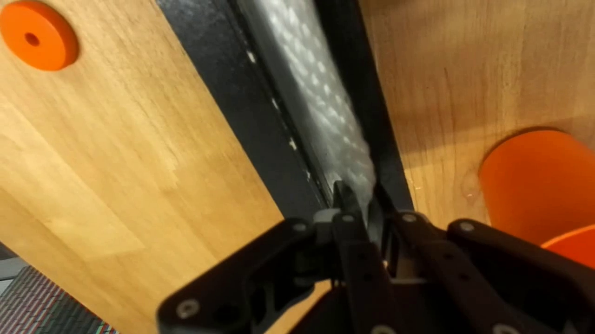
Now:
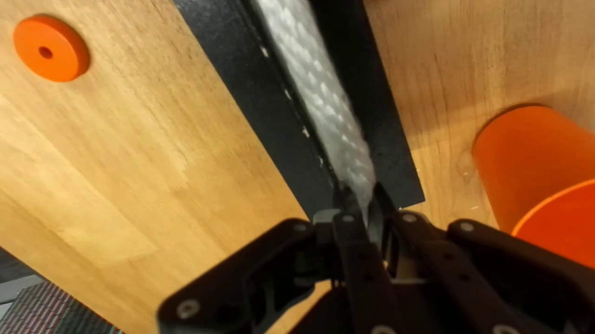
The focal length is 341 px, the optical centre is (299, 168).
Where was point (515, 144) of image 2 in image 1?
[525, 171]
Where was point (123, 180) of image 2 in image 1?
[111, 175]
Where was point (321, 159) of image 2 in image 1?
[309, 173]
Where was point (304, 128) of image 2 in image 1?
[291, 139]
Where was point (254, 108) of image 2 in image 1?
[240, 116]
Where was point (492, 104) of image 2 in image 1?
[504, 125]
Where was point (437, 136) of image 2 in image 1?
[442, 155]
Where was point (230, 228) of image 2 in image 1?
[220, 232]
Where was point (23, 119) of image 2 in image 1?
[11, 106]
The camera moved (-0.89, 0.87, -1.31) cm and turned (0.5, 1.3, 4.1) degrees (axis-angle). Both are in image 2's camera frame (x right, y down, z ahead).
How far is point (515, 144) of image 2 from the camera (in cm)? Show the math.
In image 1: (525, 171)
Lens distortion: small
Without the rotation = (525, 171) rotated by (-0.5, -1.3, -4.1) degrees = (514, 158)
Parallax in y = 158 − 144 = 14 px
Pixels from centre = 158 − 168 = -10 px
Depth = (focal length × move down − pixels from centre × move ahead) / parallax = (341 × 0.87 − (-10) × (-1.31)) / 14 = (296.67 − 13.1) / 14 = 283.57 / 14 = 20.3 cm
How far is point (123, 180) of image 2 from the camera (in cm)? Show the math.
In image 1: (111, 175)
Lens distortion: small
Without the rotation = (111, 175) rotated by (-0.5, -1.3, -4.1) degrees = (102, 192)
Parallax in x = 102 − 123 = -21 px
Pixels from centre = 102 − 299 = -197 px
Depth = (focal length × move right − pixels from centre × move ahead) / parallax = (341 × (-0.89) − (-197) × (-1.31)) / (-21) = (-303.49 − 258.07) / (-21) = -561.56 / (-21) = 26.7 cm
